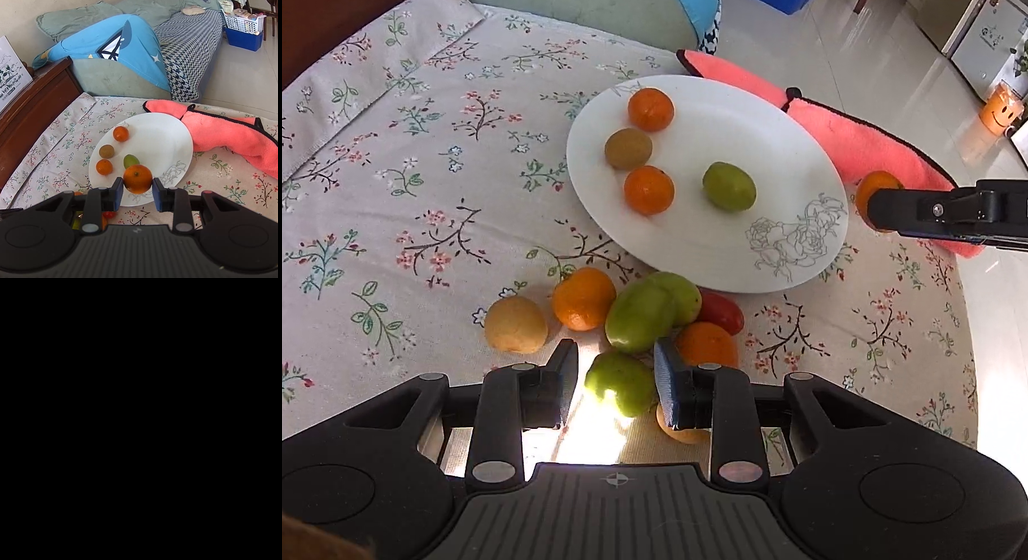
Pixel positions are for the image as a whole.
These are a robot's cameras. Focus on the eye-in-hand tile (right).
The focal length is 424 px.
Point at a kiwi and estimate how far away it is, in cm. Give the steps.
Pixel: (628, 148)
Edge pixels: (605, 157), (651, 141)
Size in pixels = √((651 − 605)² + (157 − 141)²) = 49 px
True size ≈ 3.2 cm
Distance from the camera = focal length × true size ÷ size in pixels = 424 × 3.2 ÷ 49 = 27.7 cm
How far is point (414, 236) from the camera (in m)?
0.224
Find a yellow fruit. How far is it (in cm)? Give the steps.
Pixel: (515, 324)
Edge pixels: (484, 320), (550, 328)
Size in pixels = √((550 − 484)² + (328 − 320)²) = 66 px
True size ≈ 3.2 cm
Distance from the camera = focal length × true size ÷ size in pixels = 424 × 3.2 ÷ 66 = 20.6 cm
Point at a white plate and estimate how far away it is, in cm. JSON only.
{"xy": [776, 139], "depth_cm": 32.1}
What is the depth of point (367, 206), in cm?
22.9
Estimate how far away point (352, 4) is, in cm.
27.1
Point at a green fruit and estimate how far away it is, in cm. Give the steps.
Pixel: (729, 186)
Edge pixels: (704, 174), (754, 203)
Size in pixels = √((754 − 704)² + (203 − 174)²) = 58 px
True size ≈ 3.7 cm
Distance from the camera = focal length × true size ÷ size in pixels = 424 × 3.7 ÷ 58 = 27.0 cm
